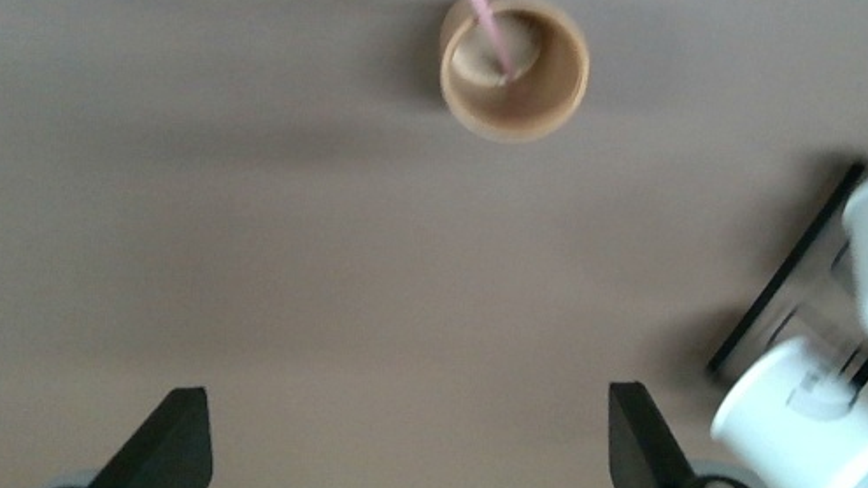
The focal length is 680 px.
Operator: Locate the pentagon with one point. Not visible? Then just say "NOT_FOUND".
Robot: NOT_FOUND
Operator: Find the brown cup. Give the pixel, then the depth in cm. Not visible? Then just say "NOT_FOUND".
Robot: [521, 74], 48.1 cm
